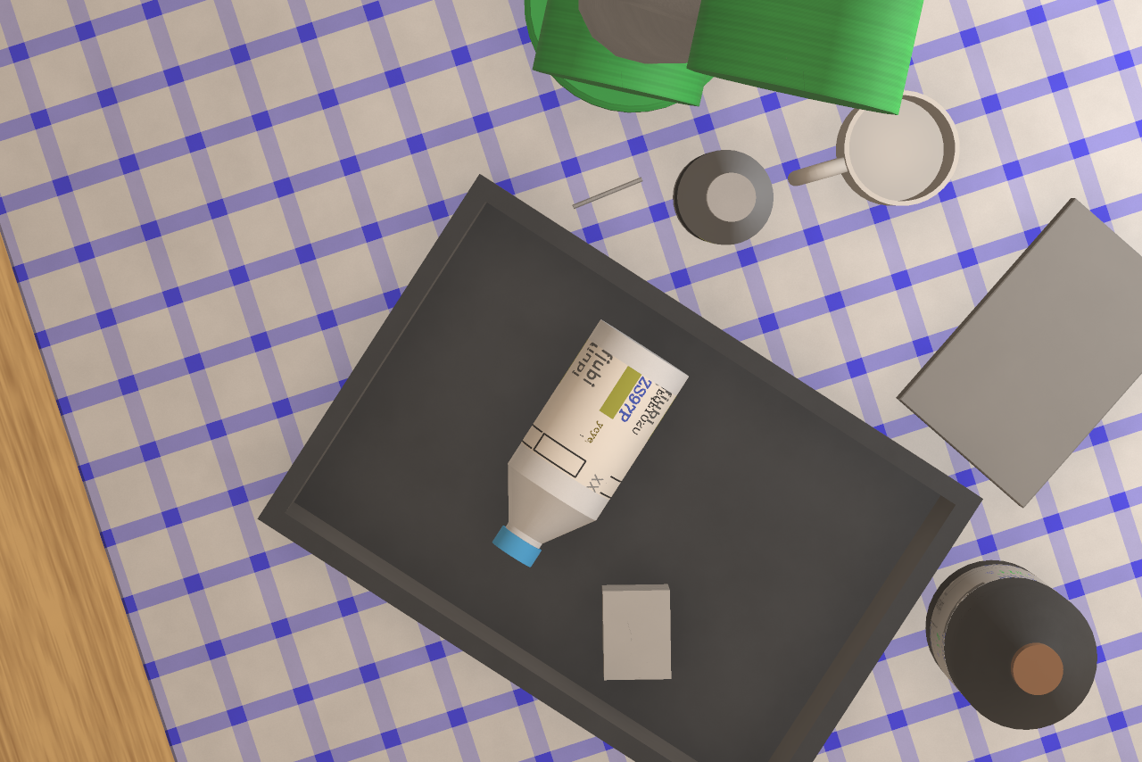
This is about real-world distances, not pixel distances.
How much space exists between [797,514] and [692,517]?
0.069m

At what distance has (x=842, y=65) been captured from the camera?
2.495 m

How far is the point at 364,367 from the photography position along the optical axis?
10.550ft

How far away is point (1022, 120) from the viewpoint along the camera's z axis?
131.20 inches

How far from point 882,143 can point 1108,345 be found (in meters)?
0.198

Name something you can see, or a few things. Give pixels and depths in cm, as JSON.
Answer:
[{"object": "block", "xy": [636, 632], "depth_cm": 328.8}]

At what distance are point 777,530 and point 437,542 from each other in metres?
0.224

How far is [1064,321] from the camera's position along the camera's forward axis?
3.305m

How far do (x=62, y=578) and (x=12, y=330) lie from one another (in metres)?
0.208

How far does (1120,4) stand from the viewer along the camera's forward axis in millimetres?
3330

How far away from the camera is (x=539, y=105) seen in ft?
10.926

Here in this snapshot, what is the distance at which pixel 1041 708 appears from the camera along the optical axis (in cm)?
308.4

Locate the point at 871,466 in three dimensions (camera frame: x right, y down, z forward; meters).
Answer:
(0.197, 0.056, 3.337)

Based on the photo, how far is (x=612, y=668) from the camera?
3288mm

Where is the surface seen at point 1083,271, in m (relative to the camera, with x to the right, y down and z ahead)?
(0.333, -0.071, 3.304)
